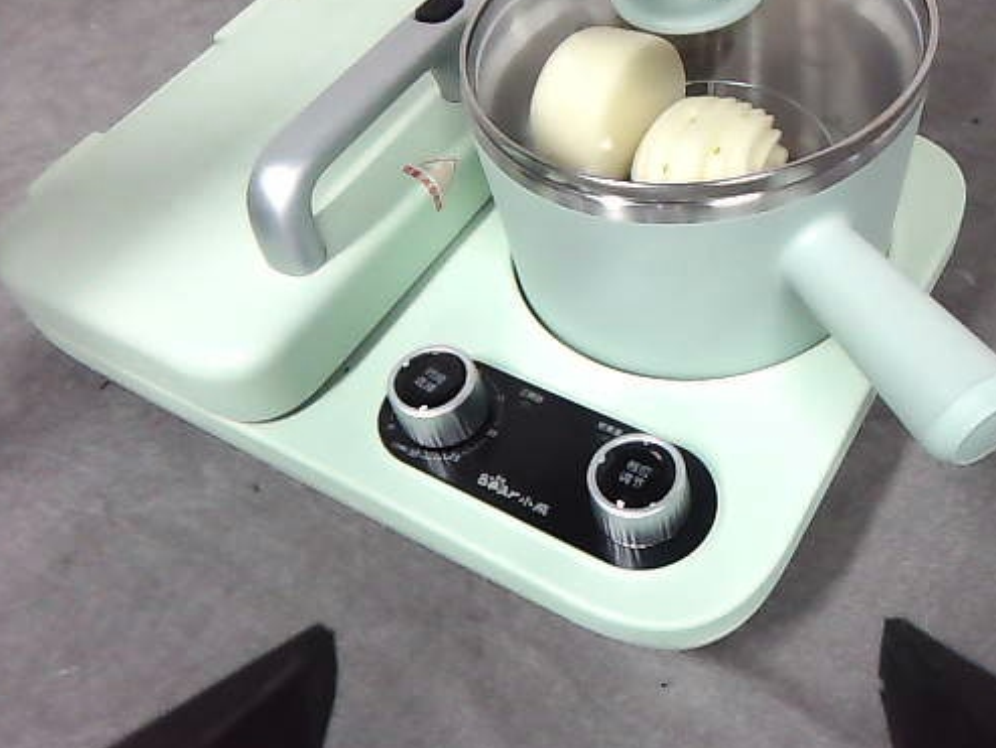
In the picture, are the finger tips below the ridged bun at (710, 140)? Yes.
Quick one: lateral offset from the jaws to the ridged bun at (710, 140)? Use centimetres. My estimate is 3.4 centimeters right.
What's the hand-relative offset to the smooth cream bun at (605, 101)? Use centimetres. It's 0.1 centimeters left, 6.6 centimeters up and 23.7 centimeters forward.
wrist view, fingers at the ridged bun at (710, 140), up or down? Looks like up.
